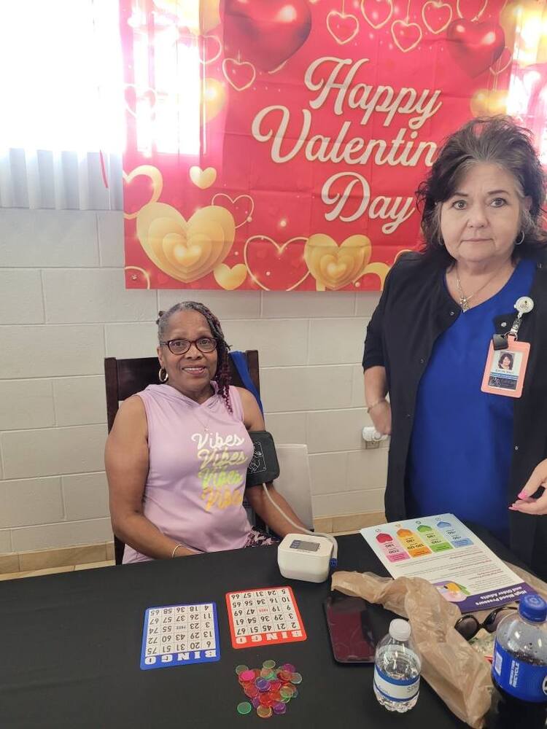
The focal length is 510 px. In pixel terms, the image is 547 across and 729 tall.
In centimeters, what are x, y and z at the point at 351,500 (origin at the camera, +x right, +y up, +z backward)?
(39, -68, -257)

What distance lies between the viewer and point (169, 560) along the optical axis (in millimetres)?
1063

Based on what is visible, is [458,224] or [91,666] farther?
[458,224]

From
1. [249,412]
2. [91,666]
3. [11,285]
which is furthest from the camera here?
[11,285]

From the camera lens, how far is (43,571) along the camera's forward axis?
87.6 inches

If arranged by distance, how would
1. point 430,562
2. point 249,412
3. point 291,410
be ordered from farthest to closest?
point 291,410
point 249,412
point 430,562

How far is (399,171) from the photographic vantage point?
2160mm

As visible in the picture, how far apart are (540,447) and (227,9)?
1769 millimetres

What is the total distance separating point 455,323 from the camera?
1.30 m

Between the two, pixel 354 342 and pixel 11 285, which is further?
pixel 354 342

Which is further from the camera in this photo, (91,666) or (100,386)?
(100,386)

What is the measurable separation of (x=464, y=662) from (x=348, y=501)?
182cm

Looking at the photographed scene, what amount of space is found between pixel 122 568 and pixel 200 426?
50cm

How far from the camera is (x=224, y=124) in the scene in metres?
1.93

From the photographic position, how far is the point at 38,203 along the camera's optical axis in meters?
1.90

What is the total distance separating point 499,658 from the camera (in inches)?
27.5

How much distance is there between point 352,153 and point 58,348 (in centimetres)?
142

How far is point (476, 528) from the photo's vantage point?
121cm

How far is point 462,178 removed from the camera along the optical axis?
122 cm

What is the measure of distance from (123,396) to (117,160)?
945 mm

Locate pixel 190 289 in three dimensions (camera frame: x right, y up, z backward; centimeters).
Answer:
(-34, 31, -209)

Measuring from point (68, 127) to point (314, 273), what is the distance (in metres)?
1.09

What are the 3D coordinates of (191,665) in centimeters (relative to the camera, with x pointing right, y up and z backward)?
(-13, -47, -80)
